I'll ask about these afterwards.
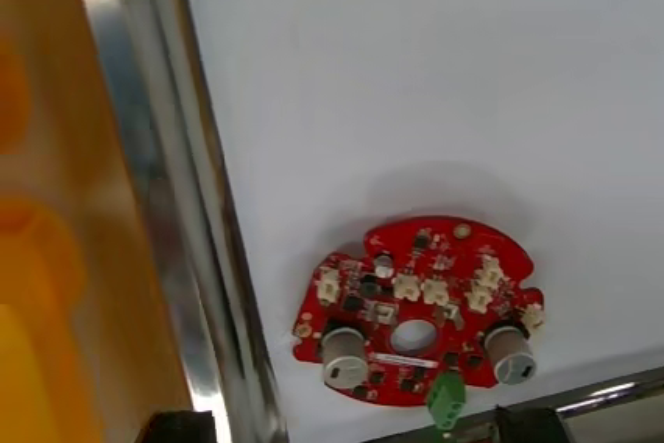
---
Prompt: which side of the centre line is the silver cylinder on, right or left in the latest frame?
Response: Right.

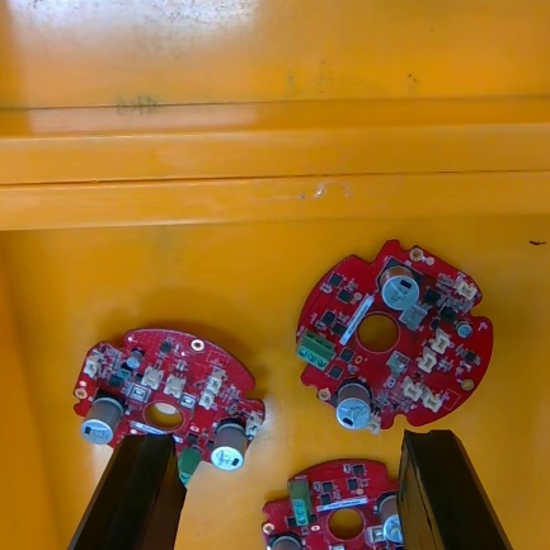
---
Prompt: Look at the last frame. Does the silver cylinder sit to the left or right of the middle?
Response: Left.

